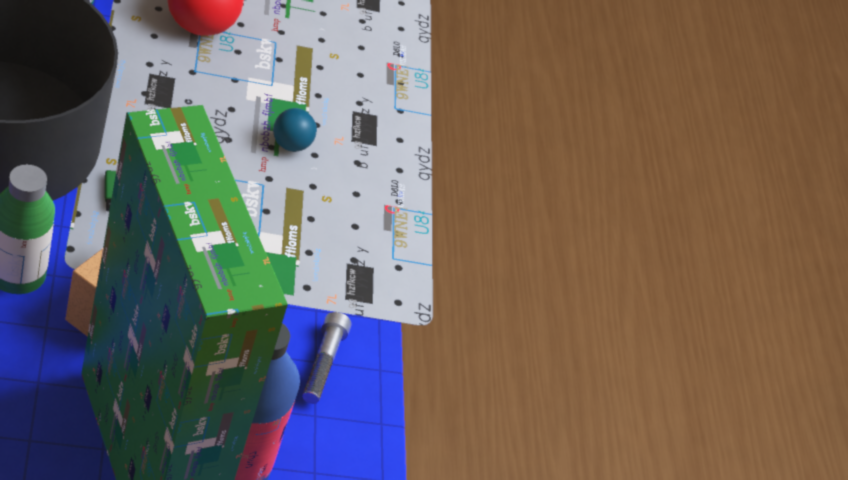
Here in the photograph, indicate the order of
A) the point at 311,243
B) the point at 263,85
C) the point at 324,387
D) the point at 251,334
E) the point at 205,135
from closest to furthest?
the point at 251,334
the point at 205,135
the point at 324,387
the point at 311,243
the point at 263,85

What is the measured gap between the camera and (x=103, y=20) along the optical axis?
1.542 m

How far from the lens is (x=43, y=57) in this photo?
1.622 m

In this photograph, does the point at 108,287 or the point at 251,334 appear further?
the point at 108,287

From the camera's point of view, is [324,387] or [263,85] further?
[263,85]

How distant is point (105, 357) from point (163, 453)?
0.145m

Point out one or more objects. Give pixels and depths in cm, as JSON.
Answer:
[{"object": "bottle", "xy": [25, 230], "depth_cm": 139.5}, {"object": "box", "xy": [179, 306], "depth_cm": 113.9}]

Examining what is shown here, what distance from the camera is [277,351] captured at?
1.264m

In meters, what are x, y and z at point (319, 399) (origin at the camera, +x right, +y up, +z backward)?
(-0.090, -0.137, -1.445)

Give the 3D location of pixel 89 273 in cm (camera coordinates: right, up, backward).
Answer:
(-28.0, -2.8, -140.4)

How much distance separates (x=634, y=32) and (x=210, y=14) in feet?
5.844

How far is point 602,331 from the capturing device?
2.784m

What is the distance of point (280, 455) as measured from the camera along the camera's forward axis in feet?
4.638

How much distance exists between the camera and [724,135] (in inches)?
126.00

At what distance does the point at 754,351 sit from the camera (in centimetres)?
284.2

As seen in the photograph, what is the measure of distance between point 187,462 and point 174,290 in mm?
148

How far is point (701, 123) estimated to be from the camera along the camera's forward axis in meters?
3.207

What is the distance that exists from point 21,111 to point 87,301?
26.9 centimetres
